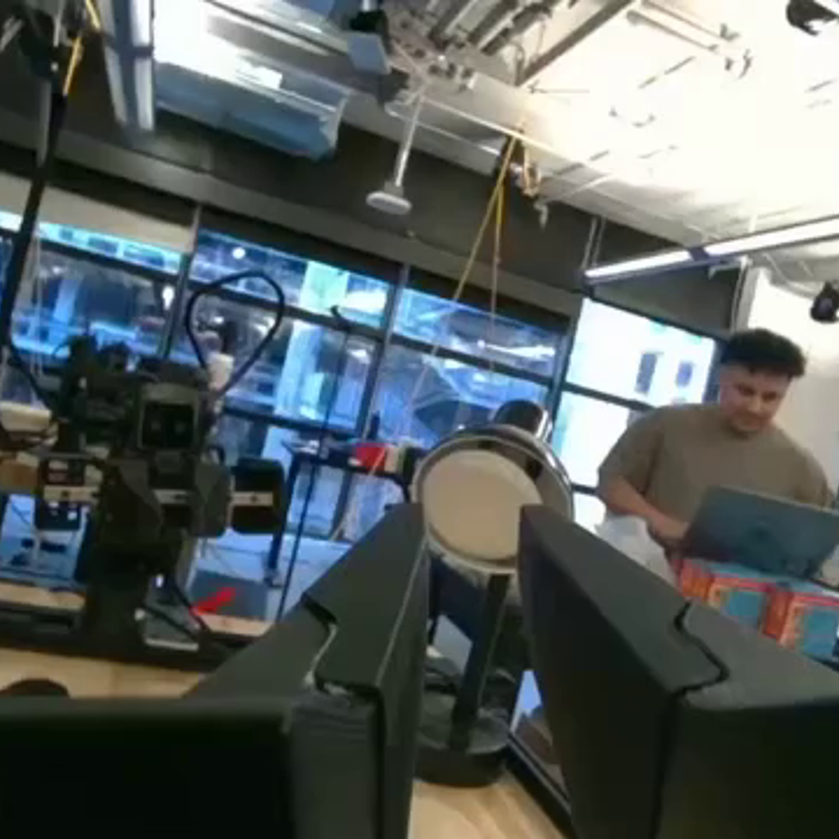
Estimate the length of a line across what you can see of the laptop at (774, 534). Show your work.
Actual size: about 32.2 cm
Edge pixels: (694, 518), (836, 547)
Size in pixels = sqrt((836 - 694)^2 + (547 - 518)^2) = 145 px
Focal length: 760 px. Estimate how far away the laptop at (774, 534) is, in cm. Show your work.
Depth = focal length * actual size / size in pixels = 760 * 32.2 / 145 = 168.8 cm
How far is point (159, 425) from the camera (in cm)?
59.7
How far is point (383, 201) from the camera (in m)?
4.763
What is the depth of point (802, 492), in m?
1.840
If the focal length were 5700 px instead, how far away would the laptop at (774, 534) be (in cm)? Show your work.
Depth = focal length * actual size / size in pixels = 5700 * 32.2 / 145 = 1265.8 cm
